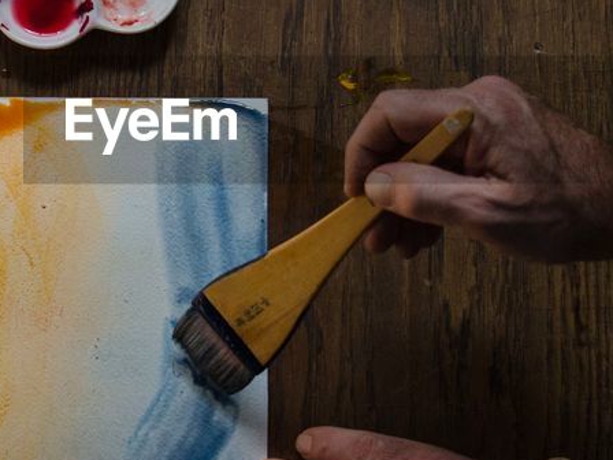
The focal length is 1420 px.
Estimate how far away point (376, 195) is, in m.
0.702
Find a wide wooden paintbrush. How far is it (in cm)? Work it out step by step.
Position in the image: (281, 282)
Endpoints: (197, 367), (471, 111)
Span in pixels = √((471 − 197)² + (367 − 111)²) = 375 px
Actual span ≈ 18.9 cm
Distance from the camera = focal length × actual span / span in pixels = 1420 × 18.9 / 375 = 71.6 cm
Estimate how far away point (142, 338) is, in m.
0.738
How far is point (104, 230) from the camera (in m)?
0.745
